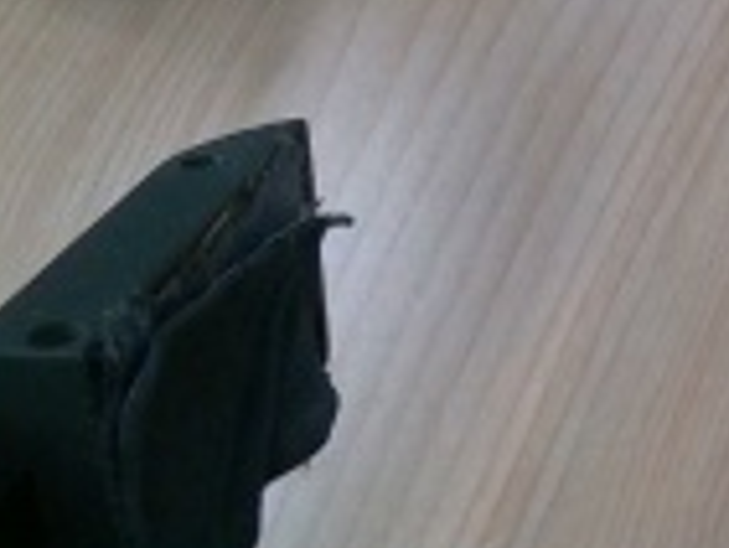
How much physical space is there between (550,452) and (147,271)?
5.05 inches

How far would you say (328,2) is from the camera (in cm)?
22.2

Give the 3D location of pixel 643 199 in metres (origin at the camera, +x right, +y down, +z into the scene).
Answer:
(0.052, -0.014, 0.206)

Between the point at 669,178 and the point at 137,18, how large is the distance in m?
0.10

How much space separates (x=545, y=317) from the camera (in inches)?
7.93

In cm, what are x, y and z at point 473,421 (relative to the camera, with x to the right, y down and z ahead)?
(1.9, 2.5, 19.8)

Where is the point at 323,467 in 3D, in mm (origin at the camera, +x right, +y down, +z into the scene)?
(-6, 32, 198)

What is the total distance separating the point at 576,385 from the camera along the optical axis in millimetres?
198

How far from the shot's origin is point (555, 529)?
191 mm

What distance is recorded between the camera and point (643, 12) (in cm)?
21.7

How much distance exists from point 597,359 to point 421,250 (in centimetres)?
3.7

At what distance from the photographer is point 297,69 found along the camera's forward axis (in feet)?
0.72

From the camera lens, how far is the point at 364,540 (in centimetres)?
19.4

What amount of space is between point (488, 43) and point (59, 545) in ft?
0.53

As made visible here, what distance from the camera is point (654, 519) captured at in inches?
7.49

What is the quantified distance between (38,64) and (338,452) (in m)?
0.09

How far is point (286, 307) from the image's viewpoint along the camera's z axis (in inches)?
3.65

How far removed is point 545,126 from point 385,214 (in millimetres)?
34
